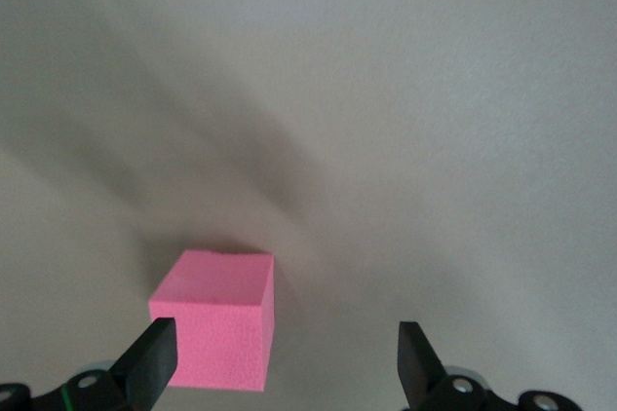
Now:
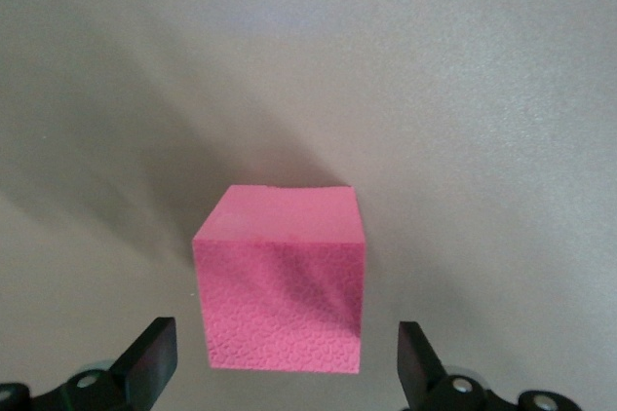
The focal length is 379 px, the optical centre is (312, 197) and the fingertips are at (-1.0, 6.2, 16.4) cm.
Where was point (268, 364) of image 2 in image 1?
[201, 383]
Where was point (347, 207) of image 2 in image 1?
[262, 274]
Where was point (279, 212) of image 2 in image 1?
[211, 279]
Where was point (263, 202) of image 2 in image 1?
[204, 267]
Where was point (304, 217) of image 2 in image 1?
[226, 284]
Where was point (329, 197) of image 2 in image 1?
[253, 264]
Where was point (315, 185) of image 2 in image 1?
[246, 252]
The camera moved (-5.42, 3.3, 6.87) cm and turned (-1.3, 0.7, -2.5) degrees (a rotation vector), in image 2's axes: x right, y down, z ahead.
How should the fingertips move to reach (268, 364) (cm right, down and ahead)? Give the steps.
Same point in image 1: (201, 383)
Lens distortion: small
With the camera's turn undone = (201, 383) rotated by (1.3, -0.7, 2.5) degrees = (189, 368)
Parallax in x = 189 - 268 = -79 px
Pixels from centre = 189 - 312 = -123 px
Depth = (focal length * move right - pixels from centre * move ahead) / parallax = (379 * (-5.42) - (-123) * 6.87) / (-79) = (-2054.18 - (-845.01)) / (-79) = -1209.17 / (-79) = 15.3 cm
Right of the camera = (x - centre x) * depth / focal length = (268 - 312) * 15.3 / 379 = -1.8 cm
Down from the camera = (y - centre y) * depth / focal length = (364 - 197) * 15.3 / 379 = 6.7 cm
From the fingertips = (right, down, depth) - fingertips = (-1.8, 6.7, 15.3) - (-1.0, 6.2, 16.4) = (-0.8, 0.5, -1.1) cm
Would the fingertips close on that exact spot? yes
